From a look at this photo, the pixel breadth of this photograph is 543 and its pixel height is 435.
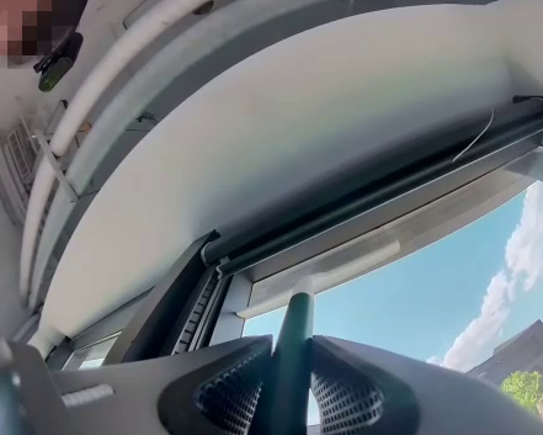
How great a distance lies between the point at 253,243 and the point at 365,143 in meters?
0.264

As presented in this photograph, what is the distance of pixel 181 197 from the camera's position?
0.380 metres

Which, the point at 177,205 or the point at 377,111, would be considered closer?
the point at 377,111

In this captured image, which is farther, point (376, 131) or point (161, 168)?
point (161, 168)

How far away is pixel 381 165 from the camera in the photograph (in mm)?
234

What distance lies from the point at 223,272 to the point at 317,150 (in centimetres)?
26.0

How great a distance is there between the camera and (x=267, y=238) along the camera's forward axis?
0.268 m

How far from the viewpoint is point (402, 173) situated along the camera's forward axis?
213 mm

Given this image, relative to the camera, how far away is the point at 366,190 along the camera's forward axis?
228 mm

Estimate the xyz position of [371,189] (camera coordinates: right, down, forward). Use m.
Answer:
(0.129, -0.041, 0.225)

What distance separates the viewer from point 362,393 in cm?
4.8

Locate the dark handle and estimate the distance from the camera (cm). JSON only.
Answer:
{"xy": [286, 369], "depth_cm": 8.4}

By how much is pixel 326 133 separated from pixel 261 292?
30.0 cm

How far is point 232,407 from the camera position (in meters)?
0.059

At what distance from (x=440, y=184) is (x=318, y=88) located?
246 millimetres

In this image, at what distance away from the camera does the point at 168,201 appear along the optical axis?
1.264 feet

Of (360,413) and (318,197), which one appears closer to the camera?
(360,413)

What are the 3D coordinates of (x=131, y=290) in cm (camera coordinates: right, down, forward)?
(-45.5, 21.2, 50.1)
